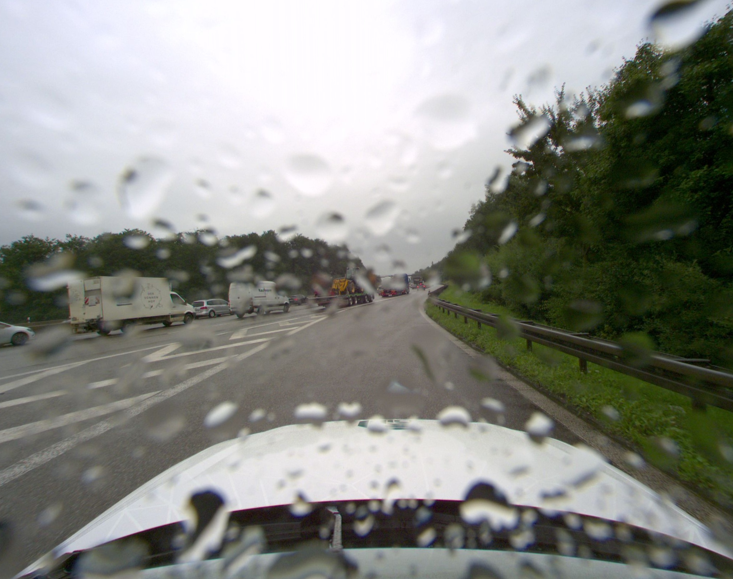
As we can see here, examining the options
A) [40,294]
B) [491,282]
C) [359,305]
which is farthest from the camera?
[40,294]

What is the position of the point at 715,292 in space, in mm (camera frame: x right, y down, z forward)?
(6739, 50, 6387)

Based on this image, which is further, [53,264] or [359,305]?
[53,264]

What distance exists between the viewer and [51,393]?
19.2 feet

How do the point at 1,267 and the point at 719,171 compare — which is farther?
the point at 1,267

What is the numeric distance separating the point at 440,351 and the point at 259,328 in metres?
9.69

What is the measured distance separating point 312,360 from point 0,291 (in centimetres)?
9365

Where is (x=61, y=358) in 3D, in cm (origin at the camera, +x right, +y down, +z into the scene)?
(-887, 200, 1061)

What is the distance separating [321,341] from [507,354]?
18.2 ft

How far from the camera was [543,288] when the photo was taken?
1584 centimetres

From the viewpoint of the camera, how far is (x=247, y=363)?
751 centimetres

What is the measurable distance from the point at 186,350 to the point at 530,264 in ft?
52.1

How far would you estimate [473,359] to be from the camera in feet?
23.8

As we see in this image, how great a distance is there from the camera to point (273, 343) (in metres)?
10.3

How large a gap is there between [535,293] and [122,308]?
21.6 m

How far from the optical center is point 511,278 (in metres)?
18.5

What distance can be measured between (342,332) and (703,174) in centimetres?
1045

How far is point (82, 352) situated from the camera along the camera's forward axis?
1160 centimetres

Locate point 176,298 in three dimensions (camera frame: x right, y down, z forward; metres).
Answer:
(-12.43, 0.57, 23.60)

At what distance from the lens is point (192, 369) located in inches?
284

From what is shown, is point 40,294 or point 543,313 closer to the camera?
point 543,313

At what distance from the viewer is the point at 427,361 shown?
280 inches

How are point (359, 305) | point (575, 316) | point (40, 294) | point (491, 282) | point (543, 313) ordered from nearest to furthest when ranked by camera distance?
point (575, 316), point (543, 313), point (491, 282), point (359, 305), point (40, 294)
